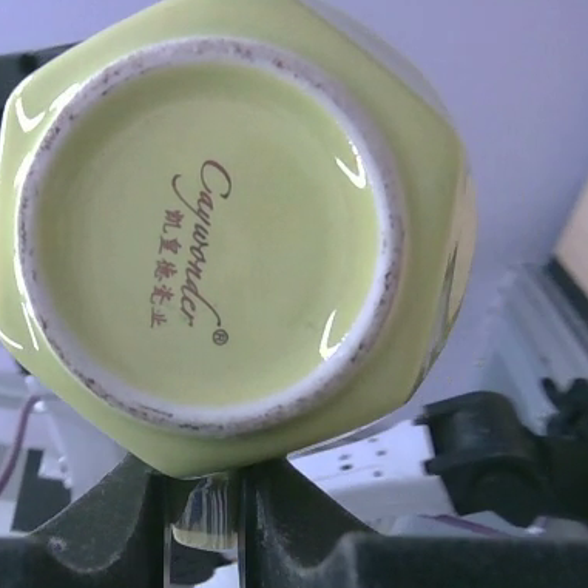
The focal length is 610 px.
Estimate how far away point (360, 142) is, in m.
0.070
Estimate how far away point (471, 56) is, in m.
0.551
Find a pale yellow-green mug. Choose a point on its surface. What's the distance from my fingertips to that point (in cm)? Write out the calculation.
Where the fingertips would meet: at (206, 424), depth ~ 15.0 cm
Pale yellow-green mug: at (233, 243), depth ~ 7.4 cm
Forward = object depth - fingertip depth = 7.4 - 15.0 = -7.6 cm
Right of the fingertips ~ 0.4 cm
Down from the fingertips ~ -3.0 cm
Straight-line distance = sqrt(forward**2 + right**2 + down**2) = sqrt((-7.6)**2 + 0.4**2 + (-3.0)**2) = 8.2 cm
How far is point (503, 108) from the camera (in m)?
0.574
